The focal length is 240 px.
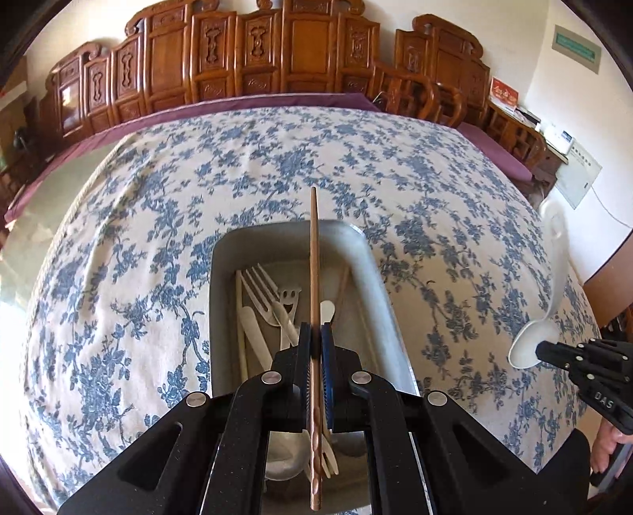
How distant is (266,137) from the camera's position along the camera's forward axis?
0.397 m

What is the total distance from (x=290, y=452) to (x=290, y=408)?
0.091 meters

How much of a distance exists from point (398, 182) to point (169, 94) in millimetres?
1216

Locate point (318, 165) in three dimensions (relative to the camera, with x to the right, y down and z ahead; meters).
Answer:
(0.004, -0.158, 0.347)

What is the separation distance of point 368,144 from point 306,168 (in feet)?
0.529

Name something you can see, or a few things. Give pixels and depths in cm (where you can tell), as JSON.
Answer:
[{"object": "grey bin", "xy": [372, 269], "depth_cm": 18.4}, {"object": "white fork", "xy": [259, 287], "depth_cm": 21.3}, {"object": "brown chopstick", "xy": [314, 253]}, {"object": "blue floral tablecloth", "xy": [139, 246], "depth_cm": 23.4}]

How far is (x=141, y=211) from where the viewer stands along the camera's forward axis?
0.875 ft

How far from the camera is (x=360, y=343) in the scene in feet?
0.647

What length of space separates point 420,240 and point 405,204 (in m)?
0.067

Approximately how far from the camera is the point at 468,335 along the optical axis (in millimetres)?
208

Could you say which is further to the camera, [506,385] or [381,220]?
[381,220]

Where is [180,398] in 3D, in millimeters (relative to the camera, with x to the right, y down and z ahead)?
(-109, 103, 154)

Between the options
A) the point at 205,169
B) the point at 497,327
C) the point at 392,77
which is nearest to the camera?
the point at 497,327

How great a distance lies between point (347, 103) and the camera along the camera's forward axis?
879 millimetres

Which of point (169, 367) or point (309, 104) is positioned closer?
point (169, 367)

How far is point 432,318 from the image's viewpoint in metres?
0.218

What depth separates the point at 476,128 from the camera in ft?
3.397

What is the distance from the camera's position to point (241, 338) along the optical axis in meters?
0.186
